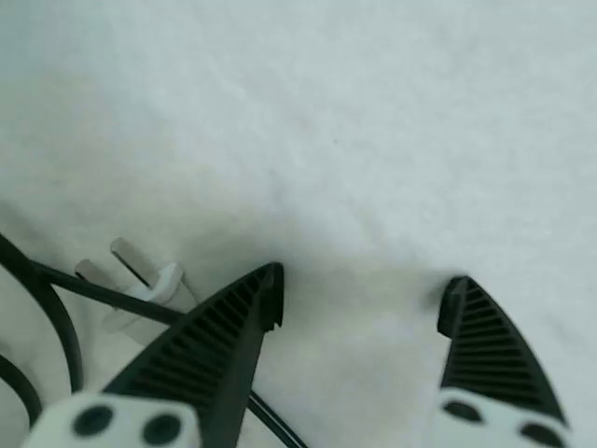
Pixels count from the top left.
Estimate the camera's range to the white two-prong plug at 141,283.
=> 15.0 cm
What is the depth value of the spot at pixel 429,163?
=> 12.7 cm
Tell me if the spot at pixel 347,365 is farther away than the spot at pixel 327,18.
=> yes
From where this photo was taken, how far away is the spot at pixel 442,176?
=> 12.8 cm
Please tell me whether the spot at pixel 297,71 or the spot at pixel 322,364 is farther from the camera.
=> the spot at pixel 322,364
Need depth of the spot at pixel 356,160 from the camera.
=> 12.9 cm
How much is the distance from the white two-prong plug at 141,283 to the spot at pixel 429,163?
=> 10.5 cm
